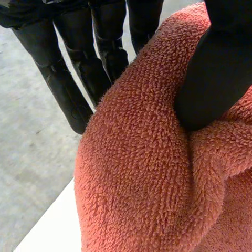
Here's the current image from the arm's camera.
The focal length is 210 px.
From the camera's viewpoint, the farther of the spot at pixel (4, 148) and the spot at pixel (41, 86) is the spot at pixel (41, 86).
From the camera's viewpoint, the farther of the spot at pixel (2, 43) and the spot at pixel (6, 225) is the spot at pixel (2, 43).
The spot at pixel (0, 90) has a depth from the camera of 563 mm.
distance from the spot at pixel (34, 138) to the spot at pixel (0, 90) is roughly 153 mm
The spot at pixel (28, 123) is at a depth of 589 mm.
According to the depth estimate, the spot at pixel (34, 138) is 590 mm from the camera.
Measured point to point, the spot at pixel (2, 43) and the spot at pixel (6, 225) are 482 mm apart.
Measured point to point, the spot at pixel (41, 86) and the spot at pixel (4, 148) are 205 mm apart.
